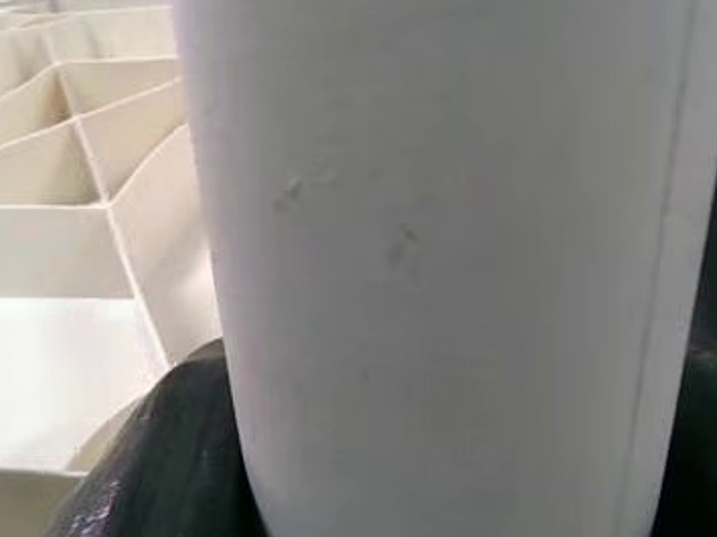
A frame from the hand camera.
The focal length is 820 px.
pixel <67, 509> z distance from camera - 0.065 m.
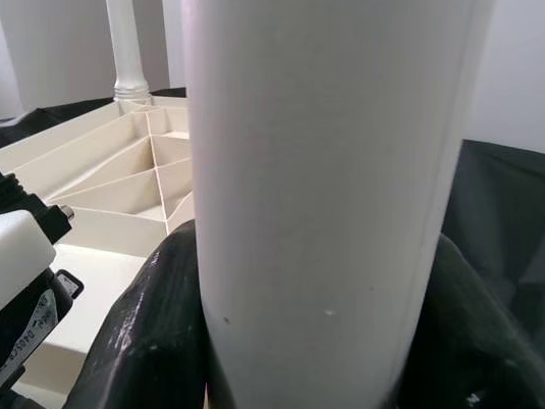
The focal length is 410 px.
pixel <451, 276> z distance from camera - 0.064 m.
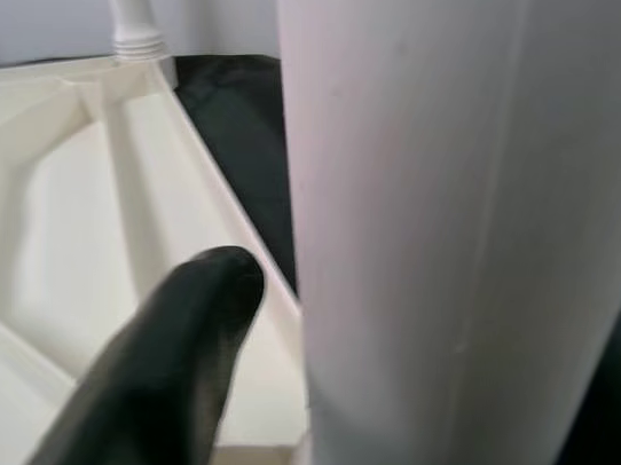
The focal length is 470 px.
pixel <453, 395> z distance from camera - 0.065 m.
